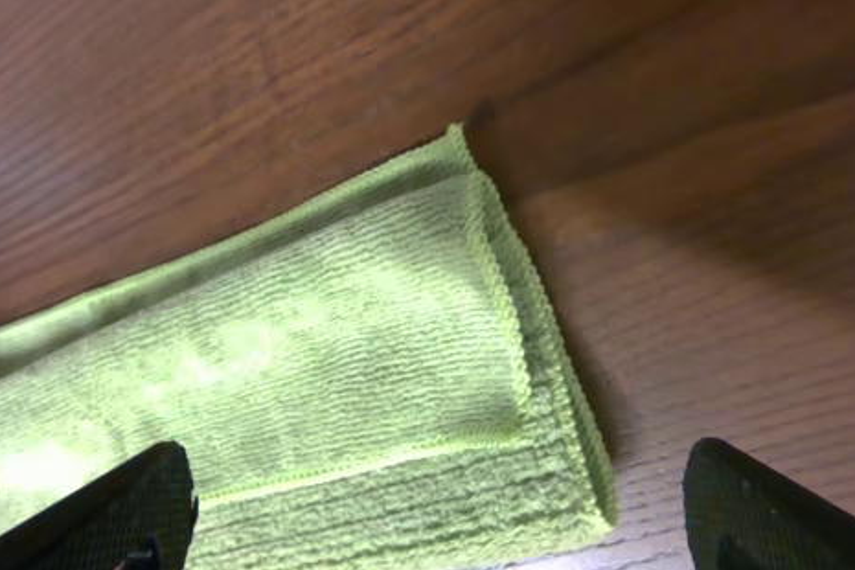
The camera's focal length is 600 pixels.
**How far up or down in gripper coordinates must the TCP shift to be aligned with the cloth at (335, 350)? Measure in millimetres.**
21 mm down

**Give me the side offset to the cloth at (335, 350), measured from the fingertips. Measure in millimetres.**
28 mm left

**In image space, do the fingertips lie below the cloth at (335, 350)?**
yes

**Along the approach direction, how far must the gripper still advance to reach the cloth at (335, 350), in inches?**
2.9 in

